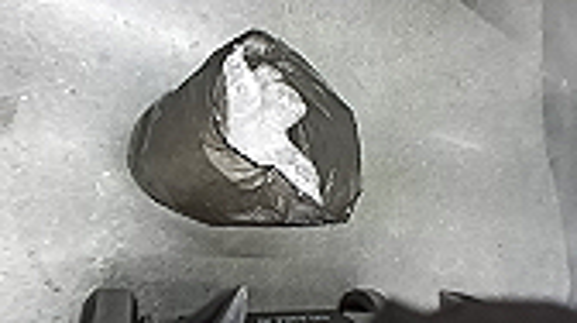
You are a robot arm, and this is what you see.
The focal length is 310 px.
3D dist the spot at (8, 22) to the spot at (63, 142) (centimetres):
19.9
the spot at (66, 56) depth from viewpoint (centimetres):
52.6
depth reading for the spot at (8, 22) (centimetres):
48.7
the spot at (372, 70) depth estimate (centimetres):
88.7
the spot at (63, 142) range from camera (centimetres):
52.5
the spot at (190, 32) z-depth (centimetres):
62.7
